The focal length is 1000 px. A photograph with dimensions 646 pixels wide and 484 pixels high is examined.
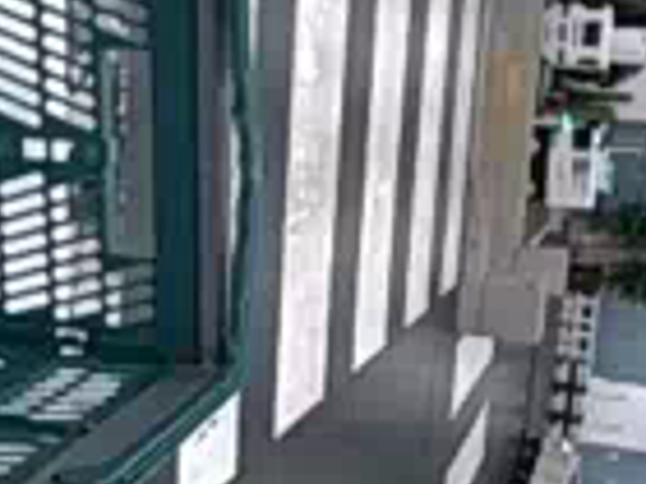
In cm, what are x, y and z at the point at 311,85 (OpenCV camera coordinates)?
(-4.0, -50.7, 330.1)

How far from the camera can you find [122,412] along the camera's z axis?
1.268ft

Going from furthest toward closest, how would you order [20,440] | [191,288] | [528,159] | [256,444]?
[528,159] > [256,444] > [191,288] > [20,440]

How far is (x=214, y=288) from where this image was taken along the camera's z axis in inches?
16.50

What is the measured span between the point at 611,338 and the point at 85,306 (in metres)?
12.566

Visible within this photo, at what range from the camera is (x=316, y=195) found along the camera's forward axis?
348.6 centimetres

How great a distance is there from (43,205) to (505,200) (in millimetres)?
7159

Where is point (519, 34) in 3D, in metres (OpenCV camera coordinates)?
(1.401, -1.482, 7.313)

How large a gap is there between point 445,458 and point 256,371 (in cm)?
403.9

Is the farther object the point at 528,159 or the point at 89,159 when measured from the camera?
the point at 528,159

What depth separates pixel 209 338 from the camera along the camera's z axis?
0.427 meters

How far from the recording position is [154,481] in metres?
2.476

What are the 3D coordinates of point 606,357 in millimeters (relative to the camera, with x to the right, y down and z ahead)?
(3518, 1447, 12443)

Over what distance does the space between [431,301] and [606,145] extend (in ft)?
15.447

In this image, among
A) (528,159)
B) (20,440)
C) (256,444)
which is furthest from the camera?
(528,159)

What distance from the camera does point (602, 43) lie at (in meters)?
8.921

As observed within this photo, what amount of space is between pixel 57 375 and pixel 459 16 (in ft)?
17.554

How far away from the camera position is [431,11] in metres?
4.883

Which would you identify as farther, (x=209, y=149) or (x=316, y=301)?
(x=316, y=301)

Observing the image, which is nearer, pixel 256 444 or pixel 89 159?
pixel 89 159

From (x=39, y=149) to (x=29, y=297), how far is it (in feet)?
0.221

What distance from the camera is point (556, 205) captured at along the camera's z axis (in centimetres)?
906.9

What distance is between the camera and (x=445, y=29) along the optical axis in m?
5.237
